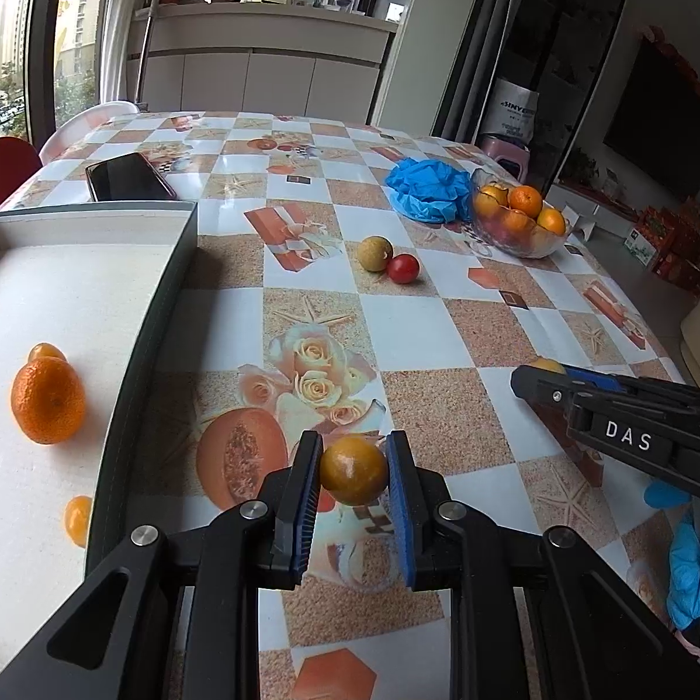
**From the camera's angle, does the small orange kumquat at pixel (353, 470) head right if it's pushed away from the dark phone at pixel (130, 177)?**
Yes.

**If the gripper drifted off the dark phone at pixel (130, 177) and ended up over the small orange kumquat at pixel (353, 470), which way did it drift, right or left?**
Right.

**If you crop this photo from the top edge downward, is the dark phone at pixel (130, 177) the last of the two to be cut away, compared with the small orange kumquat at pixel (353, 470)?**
No.

